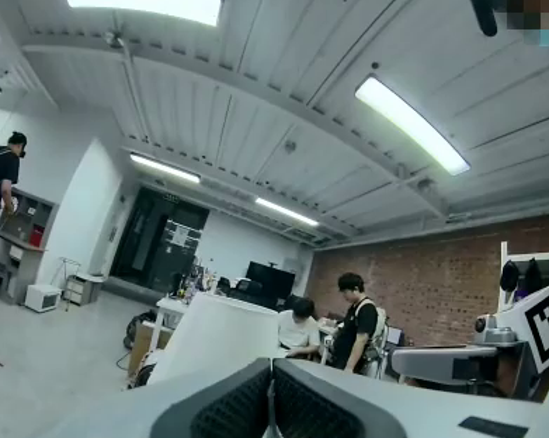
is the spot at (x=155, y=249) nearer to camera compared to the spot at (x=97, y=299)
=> no
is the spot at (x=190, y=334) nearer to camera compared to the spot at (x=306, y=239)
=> yes
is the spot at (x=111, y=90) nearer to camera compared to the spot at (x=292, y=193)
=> yes
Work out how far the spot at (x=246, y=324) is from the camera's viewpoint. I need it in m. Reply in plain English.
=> About 0.27 metres.
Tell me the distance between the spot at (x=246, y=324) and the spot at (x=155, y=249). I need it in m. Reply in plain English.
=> Best guess: 5.10 metres.
